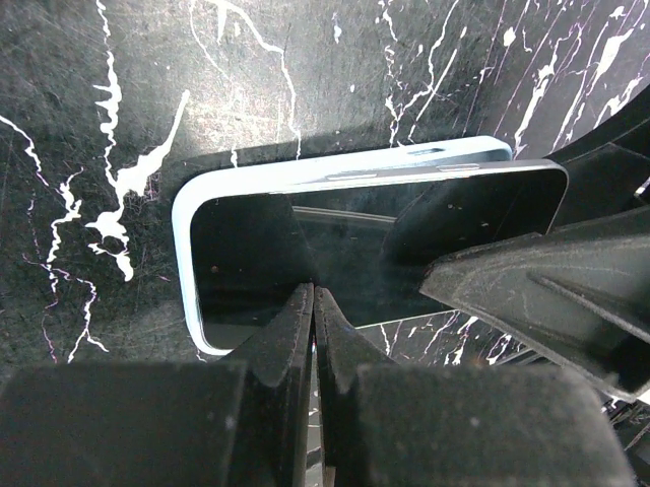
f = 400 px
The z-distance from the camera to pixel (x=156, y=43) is 101 millimeters.
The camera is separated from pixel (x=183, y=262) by 124 millimeters.
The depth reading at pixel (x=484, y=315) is 142 millimeters.
